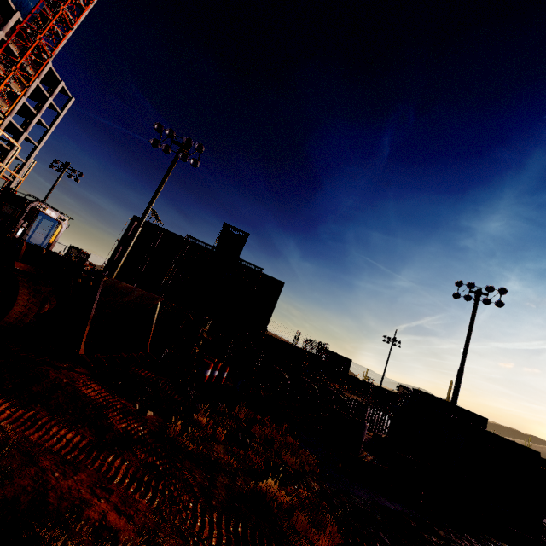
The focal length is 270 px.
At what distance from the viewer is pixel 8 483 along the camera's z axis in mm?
3432

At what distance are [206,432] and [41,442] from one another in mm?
3866

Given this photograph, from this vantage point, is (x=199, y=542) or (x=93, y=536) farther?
(x=199, y=542)

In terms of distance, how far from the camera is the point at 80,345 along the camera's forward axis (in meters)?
7.24

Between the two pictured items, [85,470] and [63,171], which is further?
[63,171]

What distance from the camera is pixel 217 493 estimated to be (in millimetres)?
5082

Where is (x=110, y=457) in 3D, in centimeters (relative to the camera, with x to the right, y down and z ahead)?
(-286, 325, 481)

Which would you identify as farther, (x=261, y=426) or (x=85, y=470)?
(x=261, y=426)

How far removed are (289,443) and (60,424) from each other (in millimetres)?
6733

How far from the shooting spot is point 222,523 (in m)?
4.34

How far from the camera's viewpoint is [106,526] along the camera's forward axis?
3.34m

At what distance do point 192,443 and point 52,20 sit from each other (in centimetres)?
4980

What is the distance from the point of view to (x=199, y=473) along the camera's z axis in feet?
17.9

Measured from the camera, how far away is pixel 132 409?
6742 millimetres

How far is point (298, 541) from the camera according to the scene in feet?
15.2

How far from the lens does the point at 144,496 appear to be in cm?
427

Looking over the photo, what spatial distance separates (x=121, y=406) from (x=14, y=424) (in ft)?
7.14

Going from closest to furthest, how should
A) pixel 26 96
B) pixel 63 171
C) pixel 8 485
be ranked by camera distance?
pixel 8 485, pixel 63 171, pixel 26 96

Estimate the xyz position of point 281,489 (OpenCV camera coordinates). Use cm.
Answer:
(18, 487, 615)

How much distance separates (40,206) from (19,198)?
2.33ft

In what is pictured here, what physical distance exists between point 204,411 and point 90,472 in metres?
4.44

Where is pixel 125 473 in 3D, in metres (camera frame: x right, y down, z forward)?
(-2.48, 3.37, 4.59)

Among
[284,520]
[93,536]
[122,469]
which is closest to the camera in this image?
[93,536]
